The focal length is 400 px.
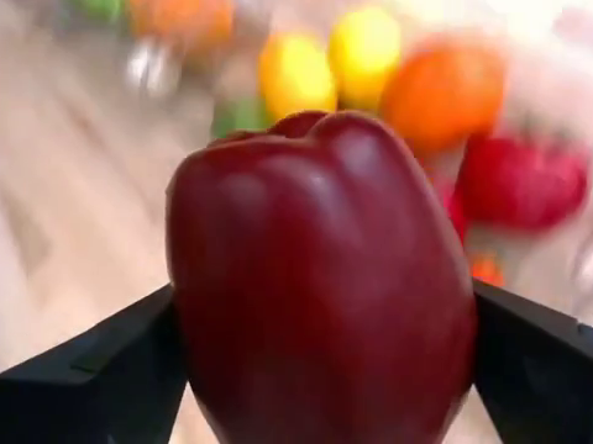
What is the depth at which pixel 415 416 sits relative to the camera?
73mm

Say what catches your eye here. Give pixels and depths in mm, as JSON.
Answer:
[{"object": "dark maroon pepper", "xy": [323, 271], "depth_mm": 62}]

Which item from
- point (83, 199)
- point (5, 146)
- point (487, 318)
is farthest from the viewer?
point (5, 146)

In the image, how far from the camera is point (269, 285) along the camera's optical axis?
0.064 meters

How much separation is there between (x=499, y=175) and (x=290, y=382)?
196 millimetres

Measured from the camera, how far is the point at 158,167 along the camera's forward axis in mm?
342

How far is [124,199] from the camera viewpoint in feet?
1.117

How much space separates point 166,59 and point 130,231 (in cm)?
14.8

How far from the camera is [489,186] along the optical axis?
225mm

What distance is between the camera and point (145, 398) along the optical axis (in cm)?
7.3

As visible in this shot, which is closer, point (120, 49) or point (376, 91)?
point (376, 91)

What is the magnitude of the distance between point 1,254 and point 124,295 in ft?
0.448

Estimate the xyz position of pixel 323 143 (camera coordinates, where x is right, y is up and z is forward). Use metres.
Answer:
(0.004, 0.013, 0.067)

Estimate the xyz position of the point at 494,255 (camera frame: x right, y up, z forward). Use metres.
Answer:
(0.130, -0.022, 0.262)

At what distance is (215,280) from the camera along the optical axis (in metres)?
0.069

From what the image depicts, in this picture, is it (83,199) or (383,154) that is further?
(83,199)

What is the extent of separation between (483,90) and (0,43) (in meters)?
0.493

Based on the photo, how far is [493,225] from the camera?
236 mm
